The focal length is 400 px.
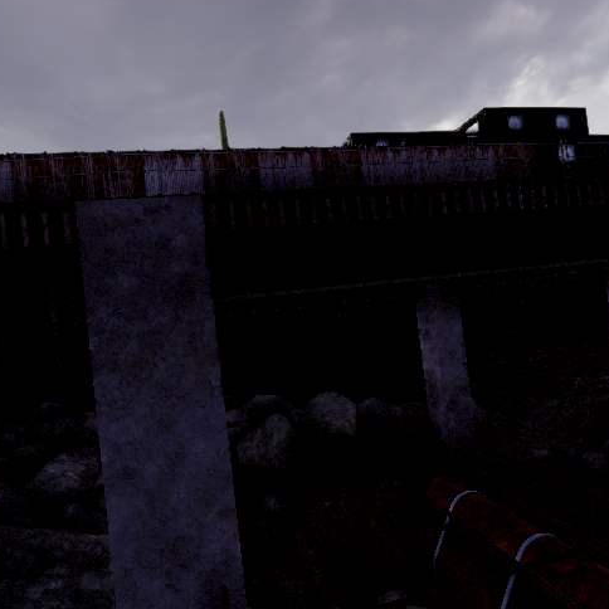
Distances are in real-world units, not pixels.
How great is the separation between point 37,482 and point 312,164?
12818 millimetres

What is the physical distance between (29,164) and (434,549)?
15067 mm

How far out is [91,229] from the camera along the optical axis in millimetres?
1920

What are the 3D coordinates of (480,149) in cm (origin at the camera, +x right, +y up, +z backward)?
(721, 642, -1705)

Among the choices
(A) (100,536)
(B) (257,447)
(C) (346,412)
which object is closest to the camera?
(A) (100,536)

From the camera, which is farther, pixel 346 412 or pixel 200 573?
pixel 346 412

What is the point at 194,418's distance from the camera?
2.00 metres

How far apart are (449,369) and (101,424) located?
7280 millimetres

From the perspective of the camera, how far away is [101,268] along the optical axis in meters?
1.92

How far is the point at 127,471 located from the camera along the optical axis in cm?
190

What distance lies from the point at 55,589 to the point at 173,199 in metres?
5.07

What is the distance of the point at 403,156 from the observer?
634 inches

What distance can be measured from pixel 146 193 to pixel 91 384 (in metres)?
6.63

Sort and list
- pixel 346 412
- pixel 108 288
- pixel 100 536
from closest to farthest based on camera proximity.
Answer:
pixel 108 288
pixel 100 536
pixel 346 412

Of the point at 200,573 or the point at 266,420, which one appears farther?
the point at 266,420

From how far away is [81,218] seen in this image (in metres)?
1.91

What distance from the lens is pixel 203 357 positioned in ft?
6.64

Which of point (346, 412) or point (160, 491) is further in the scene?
point (346, 412)

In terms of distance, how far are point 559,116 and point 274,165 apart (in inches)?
639

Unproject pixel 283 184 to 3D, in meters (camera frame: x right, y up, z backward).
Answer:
(-0.79, 4.42, -14.81)

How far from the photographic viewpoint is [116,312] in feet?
6.33

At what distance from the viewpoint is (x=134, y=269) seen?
1.96 meters

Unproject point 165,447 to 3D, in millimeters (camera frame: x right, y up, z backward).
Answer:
(-690, -705, -1954)
